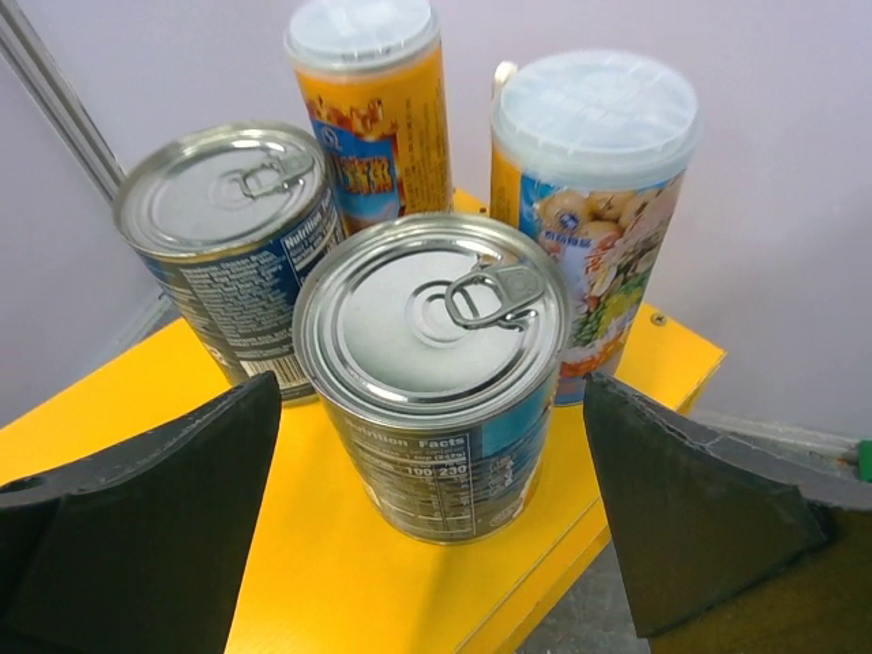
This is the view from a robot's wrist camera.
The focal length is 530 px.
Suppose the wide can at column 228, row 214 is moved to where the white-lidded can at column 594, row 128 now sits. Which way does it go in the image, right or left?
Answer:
right
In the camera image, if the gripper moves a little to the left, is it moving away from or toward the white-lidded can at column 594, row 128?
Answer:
away from
